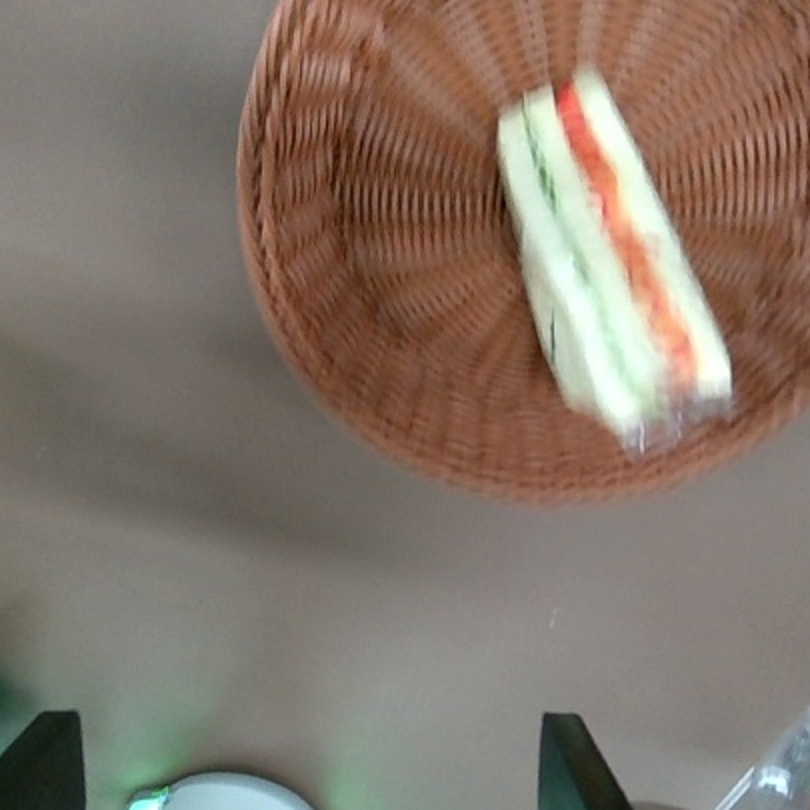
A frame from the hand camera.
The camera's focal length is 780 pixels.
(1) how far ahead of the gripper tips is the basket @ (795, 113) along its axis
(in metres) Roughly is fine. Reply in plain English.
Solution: The basket @ (795, 113) lies ahead of the gripper tips, along the gripper axis, by 0.21 metres.
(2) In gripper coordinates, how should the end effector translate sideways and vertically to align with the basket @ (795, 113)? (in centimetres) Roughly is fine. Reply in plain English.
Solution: In the gripper's frame, pointing the fingers straight at the basket @ (795, 113) calls for a shift of 20 centimetres to the right and 18 centimetres up.
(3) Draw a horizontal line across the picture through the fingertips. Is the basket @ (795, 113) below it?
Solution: No.
